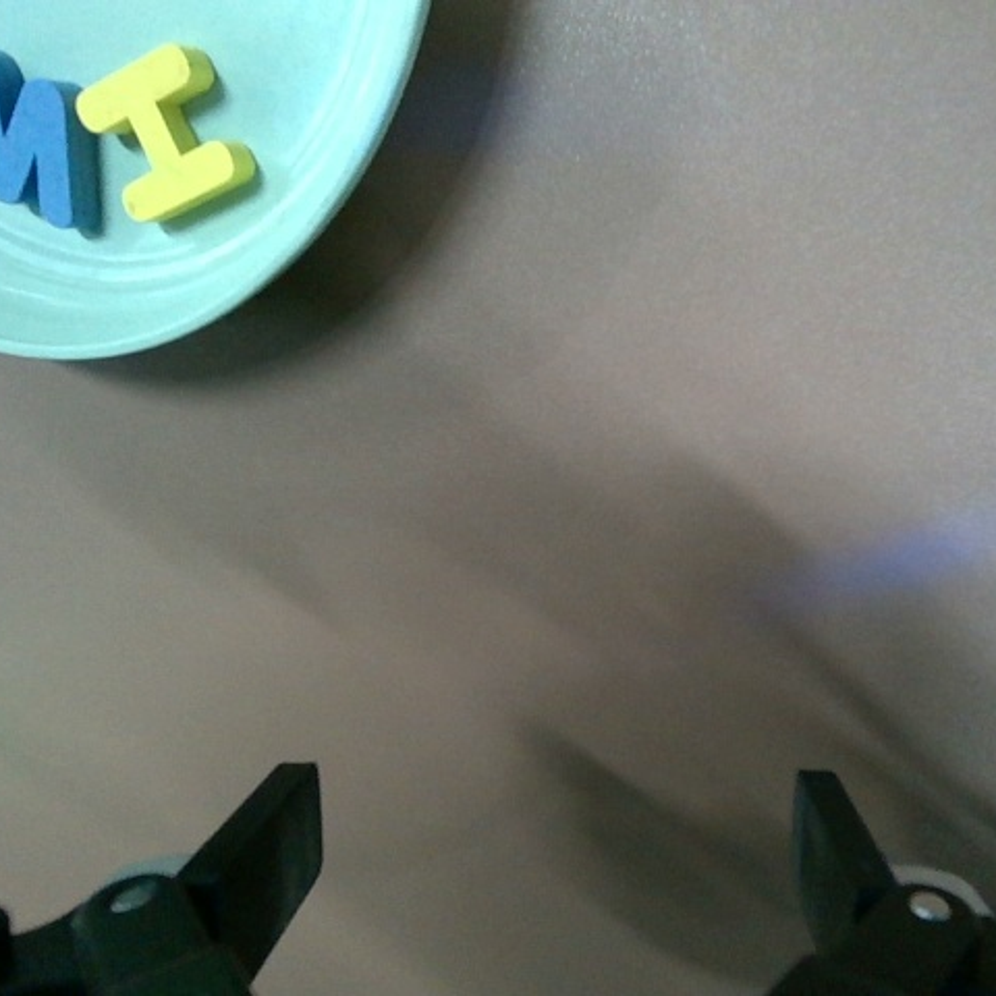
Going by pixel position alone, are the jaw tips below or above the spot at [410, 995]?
Above
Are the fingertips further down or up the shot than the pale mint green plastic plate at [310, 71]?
Down
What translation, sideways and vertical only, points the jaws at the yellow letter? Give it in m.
Left by 0.092 m, up by 0.150 m
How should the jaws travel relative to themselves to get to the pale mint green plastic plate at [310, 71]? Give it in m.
Left by 0.054 m, up by 0.155 m, forward by 0.021 m
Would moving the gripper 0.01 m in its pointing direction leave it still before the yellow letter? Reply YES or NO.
YES
